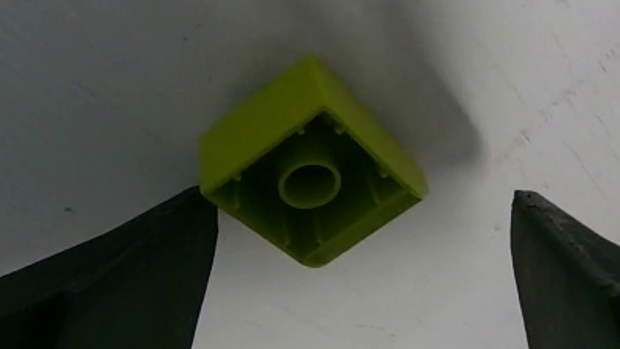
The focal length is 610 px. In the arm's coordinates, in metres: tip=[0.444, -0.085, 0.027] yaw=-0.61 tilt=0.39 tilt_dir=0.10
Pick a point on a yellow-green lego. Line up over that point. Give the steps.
Yellow-green lego: pixel (298, 162)
Spot straight below the gripper: (360, 202)
Error right in the image ≈ -0.015 m
Error up in the image ≈ 0.023 m
Image right, in the arm's axes = (cos(yaw), sin(yaw)) = (cos(-0.61), sin(-0.61)) = (0.820, -0.573)
Image up, in the arm's axes = (-sin(yaw), cos(yaw)) = (0.573, 0.820)
Move = error right · image right + error up · image up = -0.015 · (0.820, -0.573) + 0.023 · (0.573, 0.820) = (0.001, 0.027) m
New position = tip + move = (0.444, -0.085) + (0.001, 0.027) = (0.445, -0.058) m
Distance to move = √(0.001² + 0.027²) = 0.027 m
Lined up before moving (within 0.02 m)? 0.027 ≥ 0.02, so no
